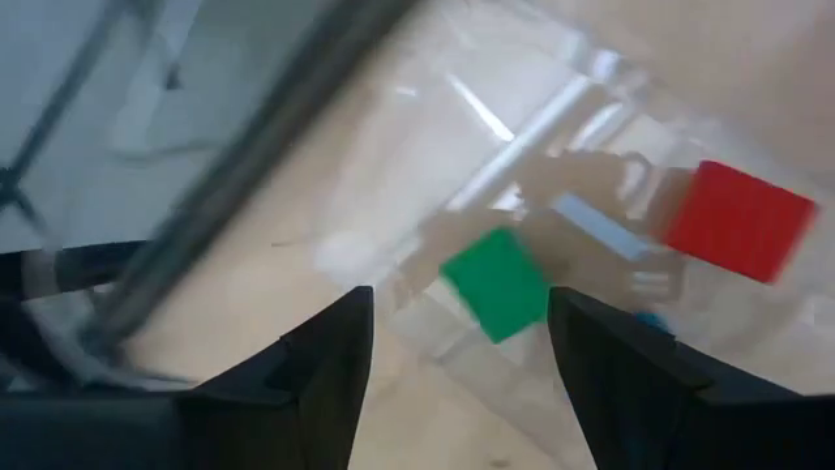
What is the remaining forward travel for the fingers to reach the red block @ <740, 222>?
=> 3.1 cm
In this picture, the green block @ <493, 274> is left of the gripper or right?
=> Right
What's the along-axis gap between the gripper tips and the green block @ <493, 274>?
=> 4.9 cm
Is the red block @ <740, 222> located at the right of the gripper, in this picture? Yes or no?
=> Yes
